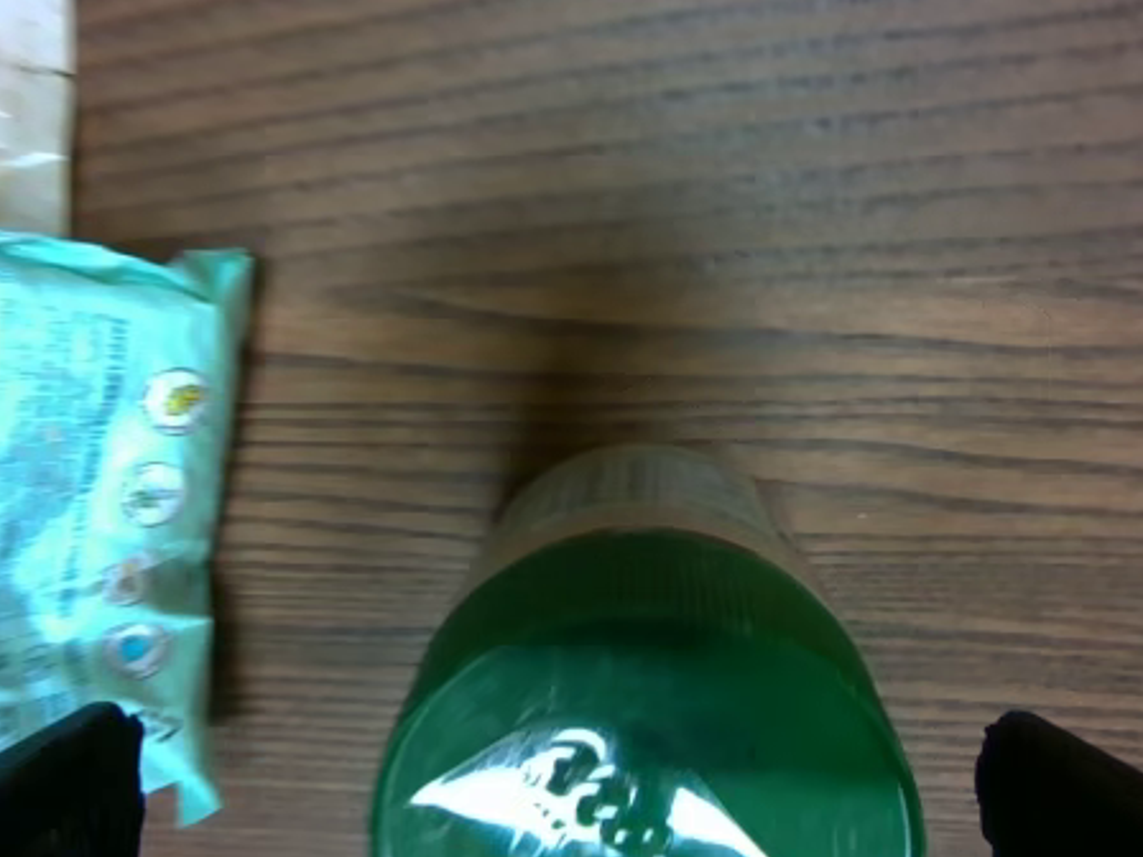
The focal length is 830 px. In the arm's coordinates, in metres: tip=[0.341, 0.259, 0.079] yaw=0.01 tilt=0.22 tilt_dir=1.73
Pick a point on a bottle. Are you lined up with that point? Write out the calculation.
Bottle: at (646, 761)
Spot straight below the gripper: (582, 751)
Error right in the picture ≈ 0.007 m
Error up in the picture ≈ 0.002 m
Picture right, in the arm's axes = (cos(yaw), sin(yaw)) = (cos(0.01), sin(0.01)) = (1.000, 0.010)
Picture up, in the arm's axes = (-sin(yaw), cos(yaw)) = (-0.010, 1.000)
Move = error right × picture right + error up × picture up = 0.007 × (1.000, 0.010) + 0.002 × (-0.010, 1.000) = (0.007, 0.002) m
New position = tip + move = (0.341, 0.259) + (0.007, 0.002) = (0.348, 0.261) m
Distance to move = √(0.007² + 0.002²) = 0.007 m
Lined up (within 0.02 m)? 0.007 < 0.02, so yes
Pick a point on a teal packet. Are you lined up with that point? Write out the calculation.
Teal packet: at (6, 363)
Spot straight below the gripper: (582, 751)
Error right in the picture ≈ -0.096 m
Error up in the picture ≈ 0.039 m
Picture right, in the arm's axes = (cos(yaw), sin(yaw)) = (cos(0.01), sin(0.01)) = (1.000, 0.010)
Picture up, in the arm's axes = (-sin(yaw), cos(yaw)) = (-0.010, 1.000)
Move = error right × picture right + error up × picture up = -0.096 × (1.000, 0.010) + 0.039 × (-0.010, 1.000) = (-0.096, 0.038) m
New position = tip + move = (0.341, 0.259) + (-0.096, 0.038) = (0.245, 0.297) m
Distance to move = √((-0.096)² + 0.038²) = 0.103 m
Lined up (within 0.02 m)? 0.103 ≥ 0.02, so no
